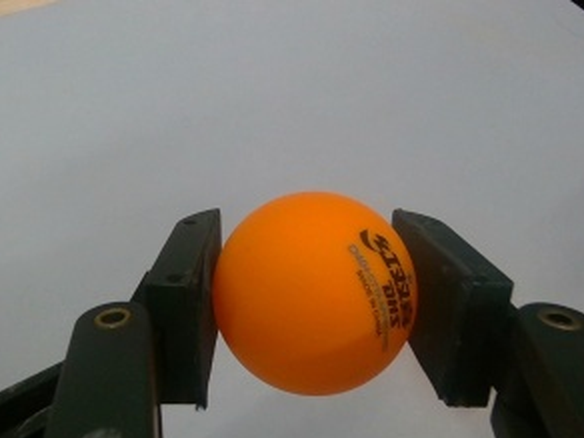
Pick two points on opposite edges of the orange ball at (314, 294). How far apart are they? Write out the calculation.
Physical size ≈ 4.0 cm
Opposite edges: (213, 294), (415, 294)
Apparent size = 415 - 213 = 202 px
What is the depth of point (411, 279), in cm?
8.6
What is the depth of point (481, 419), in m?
0.205
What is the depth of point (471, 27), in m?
0.361
